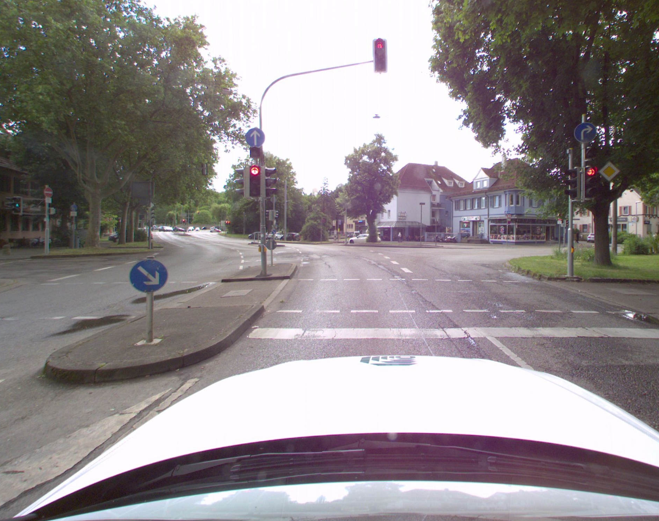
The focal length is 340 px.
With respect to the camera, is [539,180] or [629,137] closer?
[629,137]

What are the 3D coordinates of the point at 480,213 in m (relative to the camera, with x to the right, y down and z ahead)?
(21.86, -6.54, 45.55)

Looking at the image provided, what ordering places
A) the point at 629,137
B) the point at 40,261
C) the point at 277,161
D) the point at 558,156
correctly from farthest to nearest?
1. the point at 277,161
2. the point at 40,261
3. the point at 558,156
4. the point at 629,137

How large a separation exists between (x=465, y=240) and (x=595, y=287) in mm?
39163

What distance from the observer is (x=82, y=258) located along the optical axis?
22177 mm

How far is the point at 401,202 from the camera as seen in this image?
55.0 m

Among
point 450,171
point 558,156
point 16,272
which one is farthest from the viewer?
point 450,171

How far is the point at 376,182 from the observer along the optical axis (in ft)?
110

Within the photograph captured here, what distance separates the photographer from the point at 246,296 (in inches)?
321

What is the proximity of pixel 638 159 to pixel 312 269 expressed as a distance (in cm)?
1278

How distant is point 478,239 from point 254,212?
48787 millimetres

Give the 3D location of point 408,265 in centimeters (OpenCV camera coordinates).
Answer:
(345, 20, 1426)

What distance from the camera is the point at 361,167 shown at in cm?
3307

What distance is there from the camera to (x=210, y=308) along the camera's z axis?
21.3 ft

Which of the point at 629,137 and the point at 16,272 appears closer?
the point at 629,137

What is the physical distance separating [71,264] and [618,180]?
81.9 feet

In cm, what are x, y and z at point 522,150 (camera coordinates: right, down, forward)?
(940, -525, 1482)

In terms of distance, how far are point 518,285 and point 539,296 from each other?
65.3 inches

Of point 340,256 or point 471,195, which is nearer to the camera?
point 340,256

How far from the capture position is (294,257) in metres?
19.7

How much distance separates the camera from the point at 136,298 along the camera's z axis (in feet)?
29.2

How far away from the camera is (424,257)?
720 inches

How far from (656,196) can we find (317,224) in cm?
3391
